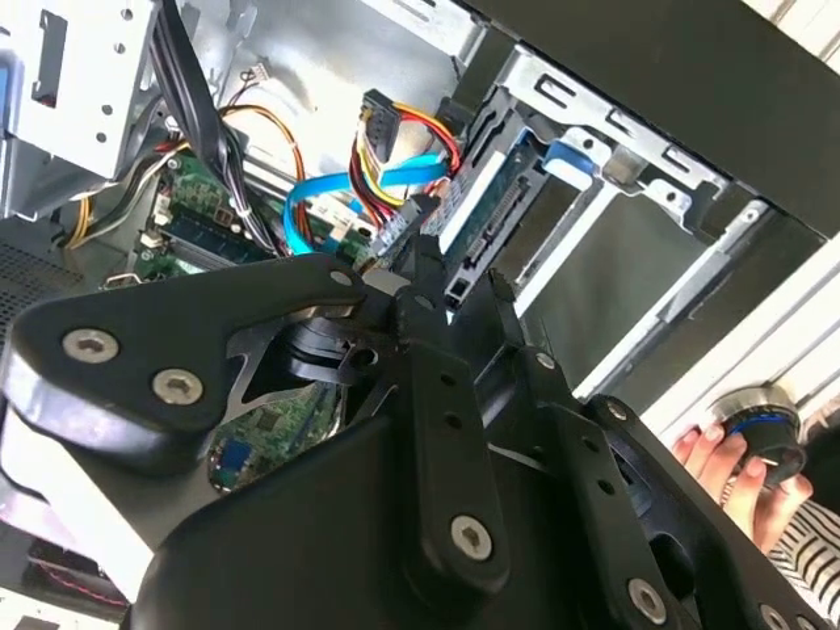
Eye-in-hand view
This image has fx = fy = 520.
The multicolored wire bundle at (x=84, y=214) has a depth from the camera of 32 centimeters.
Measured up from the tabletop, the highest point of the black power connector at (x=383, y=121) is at 13 centimeters.
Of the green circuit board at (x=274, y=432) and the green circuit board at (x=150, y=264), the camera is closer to the green circuit board at (x=150, y=264).
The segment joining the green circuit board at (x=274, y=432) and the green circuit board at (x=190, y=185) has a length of 22 centimeters.
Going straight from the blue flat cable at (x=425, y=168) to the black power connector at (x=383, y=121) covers 5 centimeters.
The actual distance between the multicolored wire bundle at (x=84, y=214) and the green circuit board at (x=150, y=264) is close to 5 centimeters.
